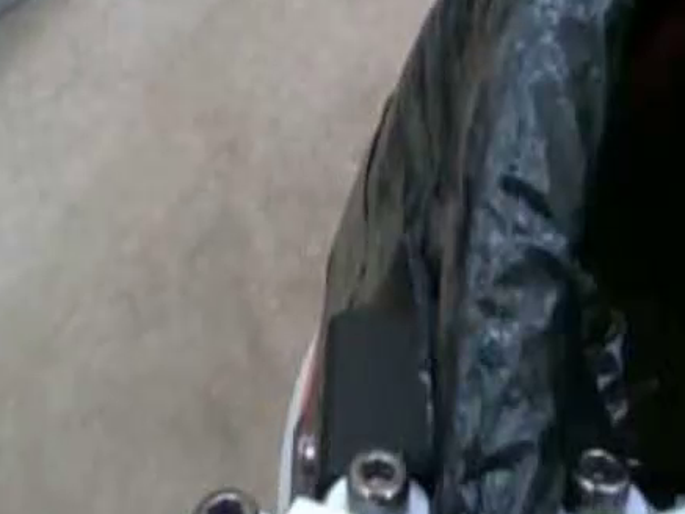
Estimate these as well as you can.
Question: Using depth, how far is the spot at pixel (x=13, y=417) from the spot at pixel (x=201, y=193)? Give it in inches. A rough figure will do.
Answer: About 7 inches

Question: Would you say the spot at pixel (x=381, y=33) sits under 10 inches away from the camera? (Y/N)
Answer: N

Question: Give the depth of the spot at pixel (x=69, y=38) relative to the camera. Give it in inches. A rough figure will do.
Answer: About 24 inches

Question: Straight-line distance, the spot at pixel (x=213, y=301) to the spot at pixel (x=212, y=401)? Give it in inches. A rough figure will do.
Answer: About 2 inches

